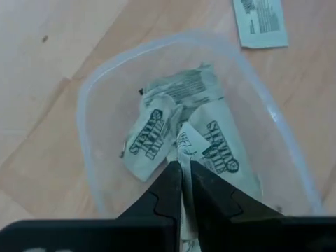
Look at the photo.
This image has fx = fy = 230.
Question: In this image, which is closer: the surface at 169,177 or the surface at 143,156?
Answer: surface at 169,177

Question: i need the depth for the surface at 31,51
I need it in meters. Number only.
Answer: 0.168

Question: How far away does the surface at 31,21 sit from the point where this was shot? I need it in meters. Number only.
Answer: 0.172

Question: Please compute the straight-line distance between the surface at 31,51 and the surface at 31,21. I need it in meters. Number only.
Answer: 0.025

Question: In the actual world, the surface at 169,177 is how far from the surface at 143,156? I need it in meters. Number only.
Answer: 0.055

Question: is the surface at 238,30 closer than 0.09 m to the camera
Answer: no

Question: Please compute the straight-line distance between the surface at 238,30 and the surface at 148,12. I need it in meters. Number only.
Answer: 0.069

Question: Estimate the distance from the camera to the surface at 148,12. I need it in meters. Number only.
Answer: 0.172

